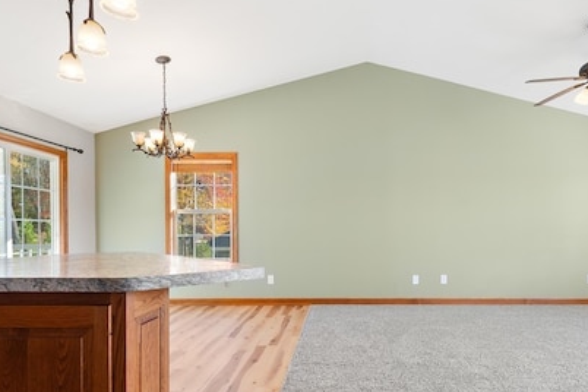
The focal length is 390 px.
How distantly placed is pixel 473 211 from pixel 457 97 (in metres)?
1.58

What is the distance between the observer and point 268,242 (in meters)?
5.43

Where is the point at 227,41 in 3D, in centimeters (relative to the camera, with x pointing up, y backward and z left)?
(151, -418, 63)

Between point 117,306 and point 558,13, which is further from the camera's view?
point 558,13

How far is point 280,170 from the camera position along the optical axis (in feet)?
18.1

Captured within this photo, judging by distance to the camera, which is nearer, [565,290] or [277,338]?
[277,338]

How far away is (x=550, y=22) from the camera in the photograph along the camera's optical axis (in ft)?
11.2

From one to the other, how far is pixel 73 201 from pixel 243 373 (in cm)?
373

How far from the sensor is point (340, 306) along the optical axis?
508cm

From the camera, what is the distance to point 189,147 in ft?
14.3

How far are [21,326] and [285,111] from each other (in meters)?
4.66

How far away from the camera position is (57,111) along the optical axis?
499 cm

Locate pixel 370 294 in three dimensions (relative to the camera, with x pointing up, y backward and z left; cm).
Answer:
(-136, -522, -107)

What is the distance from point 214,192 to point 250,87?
4.90 feet

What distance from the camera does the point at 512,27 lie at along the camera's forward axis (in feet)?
12.0

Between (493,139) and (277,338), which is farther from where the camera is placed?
(493,139)

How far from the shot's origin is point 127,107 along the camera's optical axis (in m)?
5.26

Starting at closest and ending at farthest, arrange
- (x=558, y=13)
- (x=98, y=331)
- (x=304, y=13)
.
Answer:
(x=98, y=331) < (x=558, y=13) < (x=304, y=13)

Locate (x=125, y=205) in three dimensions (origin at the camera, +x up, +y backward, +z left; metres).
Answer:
(-0.16, -5.70, 2.28)

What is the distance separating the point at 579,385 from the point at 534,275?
3132mm

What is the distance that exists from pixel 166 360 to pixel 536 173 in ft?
17.7

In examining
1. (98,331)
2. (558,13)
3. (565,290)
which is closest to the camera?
(98,331)

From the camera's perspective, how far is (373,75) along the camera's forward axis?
550cm
